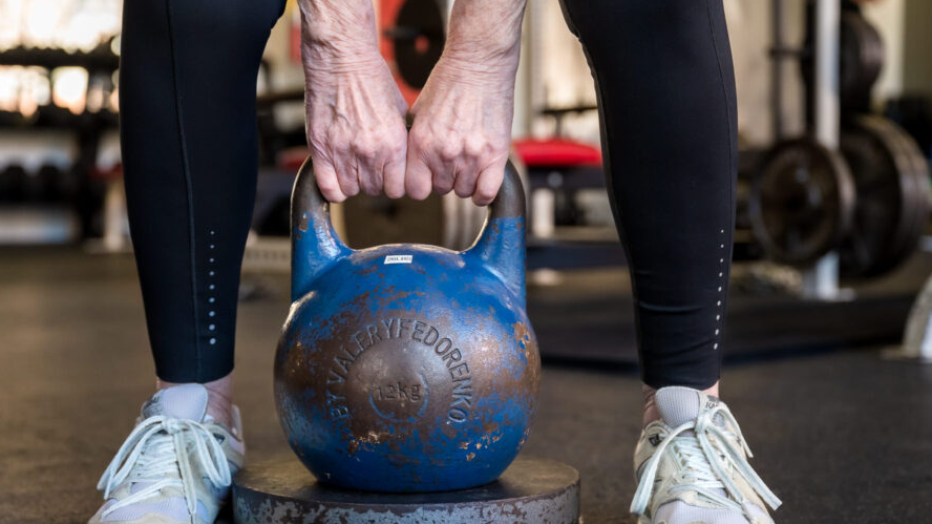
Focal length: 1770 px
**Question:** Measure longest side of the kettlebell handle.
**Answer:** 0.19m

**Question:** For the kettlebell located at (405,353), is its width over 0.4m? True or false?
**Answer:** false

